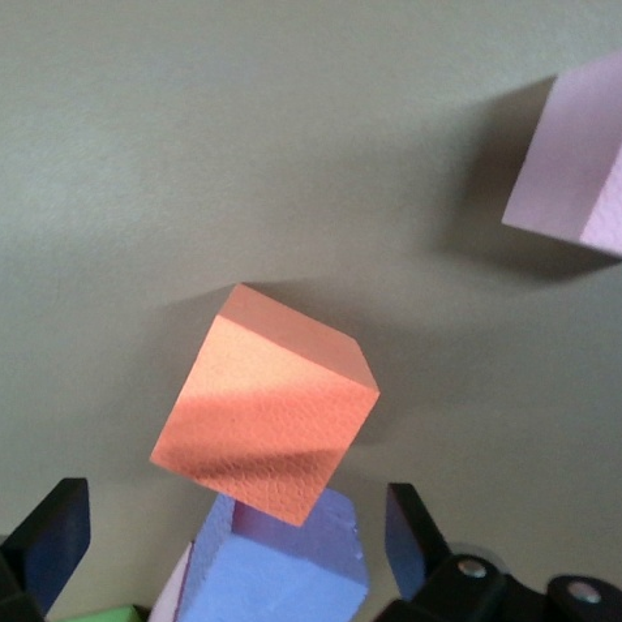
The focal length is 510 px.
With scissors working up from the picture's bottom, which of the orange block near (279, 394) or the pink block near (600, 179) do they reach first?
the orange block
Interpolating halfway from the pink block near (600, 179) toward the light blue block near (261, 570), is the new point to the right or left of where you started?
left
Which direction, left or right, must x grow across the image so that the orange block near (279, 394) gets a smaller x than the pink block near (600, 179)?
right
